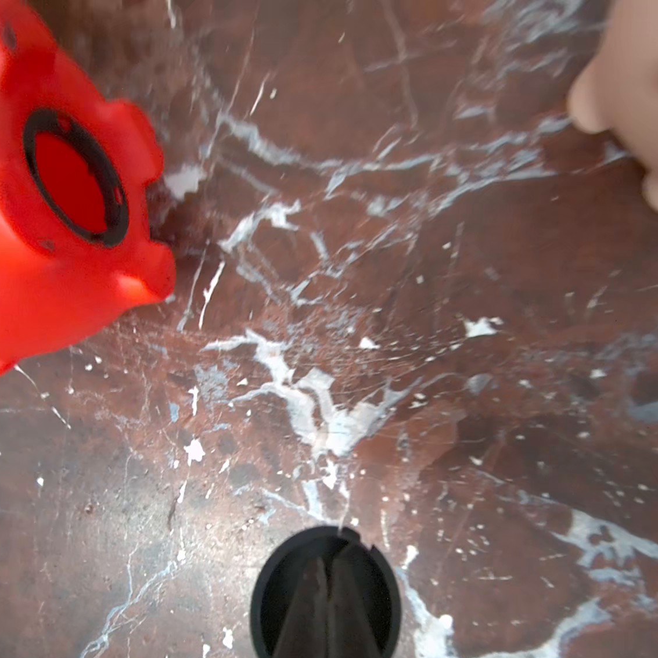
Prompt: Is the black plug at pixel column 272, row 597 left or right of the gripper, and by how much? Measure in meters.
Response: left 0.013 meters

